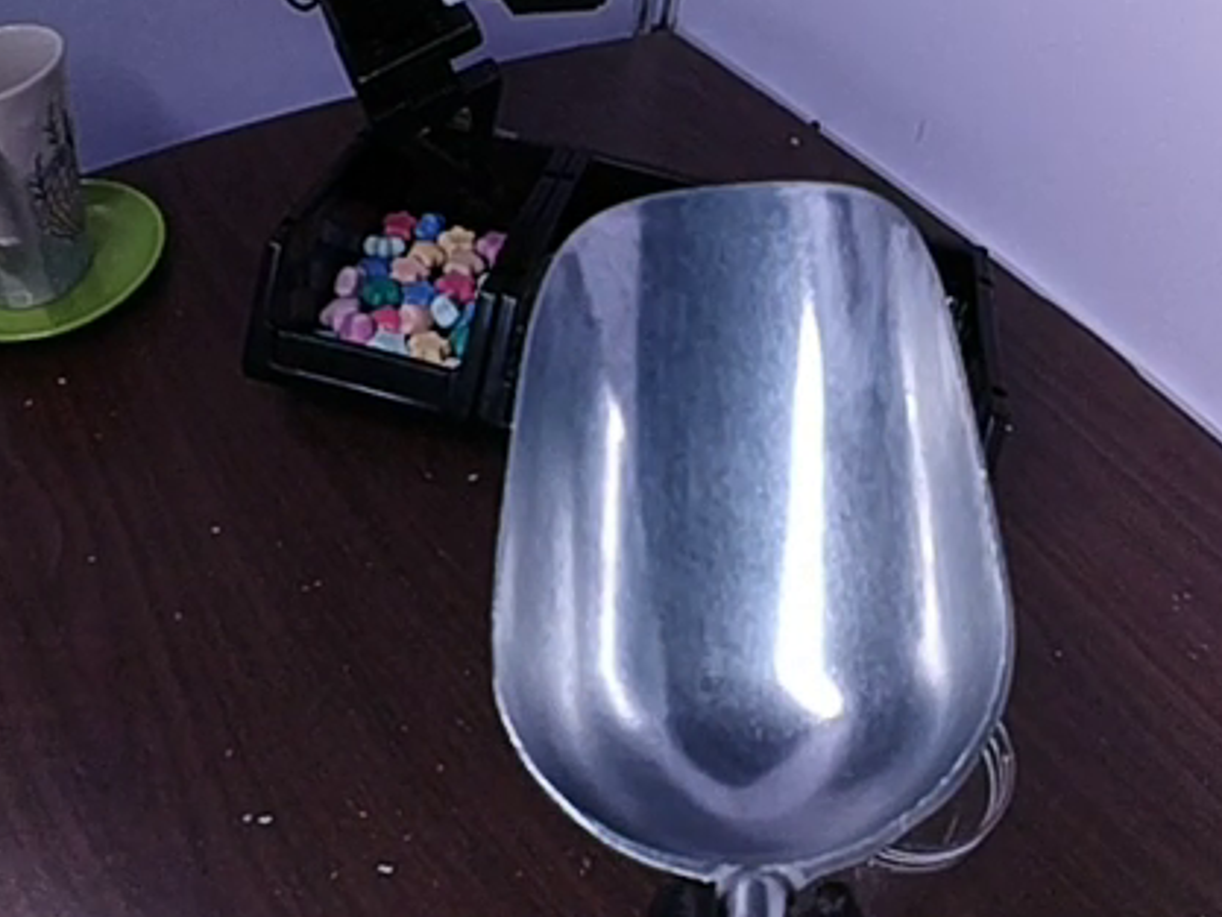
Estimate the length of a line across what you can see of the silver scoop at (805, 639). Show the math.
Real size ≈ 5.5 cm
Opposite edges: (497, 660), (1008, 626)
Apparent size = sqrt((1008 - 497)^2 + (660 - 626)^2) = 512 px
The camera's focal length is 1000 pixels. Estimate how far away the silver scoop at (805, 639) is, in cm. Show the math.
Depth = focal length * real size / apparent size = 1000 * 5.5 / 512 = 10.7 cm
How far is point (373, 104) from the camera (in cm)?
43.7
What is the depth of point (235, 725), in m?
0.35
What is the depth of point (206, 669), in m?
0.36
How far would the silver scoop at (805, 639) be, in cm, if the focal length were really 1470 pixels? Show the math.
Depth = focal length * real size / apparent size = 1470 * 5.5 / 512 = 15.8 cm
